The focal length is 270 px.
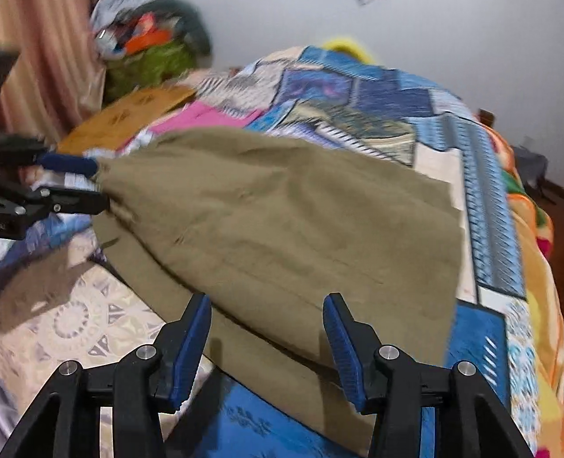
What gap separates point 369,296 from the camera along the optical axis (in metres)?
0.175

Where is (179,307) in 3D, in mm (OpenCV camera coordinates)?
(-61, 47, 150)

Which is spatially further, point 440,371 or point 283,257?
point 283,257

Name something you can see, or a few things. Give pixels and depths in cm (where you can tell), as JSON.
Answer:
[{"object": "orange blanket", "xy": [539, 250]}, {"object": "pants", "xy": [282, 215], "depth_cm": 20.6}]

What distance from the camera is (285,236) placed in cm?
19.0

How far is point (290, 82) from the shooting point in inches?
26.58

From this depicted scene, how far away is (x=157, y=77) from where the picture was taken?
131.5 centimetres

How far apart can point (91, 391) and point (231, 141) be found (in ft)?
0.775

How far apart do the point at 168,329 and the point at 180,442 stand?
0.230ft

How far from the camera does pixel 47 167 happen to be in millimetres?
155

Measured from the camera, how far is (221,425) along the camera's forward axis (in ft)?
0.354

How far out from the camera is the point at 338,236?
0.204 metres

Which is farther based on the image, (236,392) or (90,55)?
(90,55)

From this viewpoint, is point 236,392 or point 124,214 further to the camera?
point 124,214

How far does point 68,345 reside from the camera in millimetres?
114

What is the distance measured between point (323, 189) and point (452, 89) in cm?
156.8

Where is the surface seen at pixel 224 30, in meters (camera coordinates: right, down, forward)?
(-0.345, -1.272, 1.384)

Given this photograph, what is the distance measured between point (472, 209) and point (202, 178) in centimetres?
35.2
